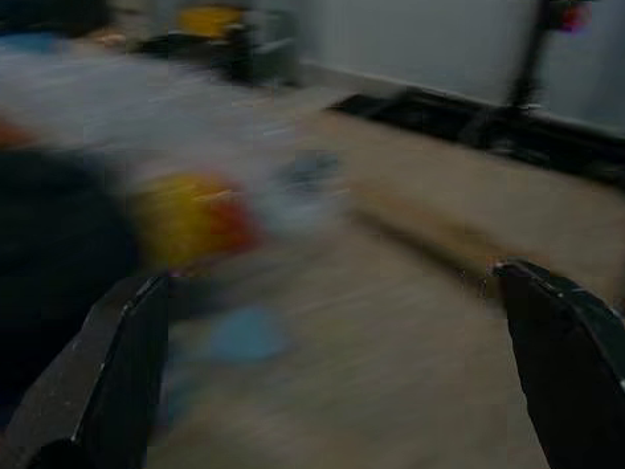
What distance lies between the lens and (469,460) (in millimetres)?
199

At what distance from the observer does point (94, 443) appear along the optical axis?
67 mm

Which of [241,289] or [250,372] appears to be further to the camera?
[241,289]

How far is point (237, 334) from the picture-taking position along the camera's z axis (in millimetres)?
229

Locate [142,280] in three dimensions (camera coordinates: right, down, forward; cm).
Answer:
(-2.8, 0.8, 8.9)

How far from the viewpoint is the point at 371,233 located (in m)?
0.311

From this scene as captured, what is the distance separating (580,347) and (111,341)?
0.221 feet

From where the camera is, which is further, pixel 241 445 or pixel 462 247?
pixel 462 247

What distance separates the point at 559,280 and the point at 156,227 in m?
0.148

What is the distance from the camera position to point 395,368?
9.25 inches

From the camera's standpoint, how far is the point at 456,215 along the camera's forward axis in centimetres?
32.6

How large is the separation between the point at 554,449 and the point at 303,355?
6.03 inches

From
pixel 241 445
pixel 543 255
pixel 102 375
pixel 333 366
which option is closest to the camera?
pixel 102 375

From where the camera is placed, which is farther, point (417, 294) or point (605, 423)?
point (417, 294)

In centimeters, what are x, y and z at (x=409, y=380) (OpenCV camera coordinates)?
(4.0, 6.1, 22.9)

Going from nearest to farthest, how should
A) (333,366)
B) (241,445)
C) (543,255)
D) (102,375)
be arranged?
(102,375) → (241,445) → (333,366) → (543,255)

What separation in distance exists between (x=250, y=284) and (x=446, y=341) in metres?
0.097

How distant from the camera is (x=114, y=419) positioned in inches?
2.88

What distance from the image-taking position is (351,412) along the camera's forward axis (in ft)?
0.698

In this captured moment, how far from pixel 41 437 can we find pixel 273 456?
0.441 feet

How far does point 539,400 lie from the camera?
3.72 inches

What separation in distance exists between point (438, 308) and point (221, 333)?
10.8 centimetres

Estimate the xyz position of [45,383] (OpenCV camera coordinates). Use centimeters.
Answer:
(-3.6, 2.0, 7.4)
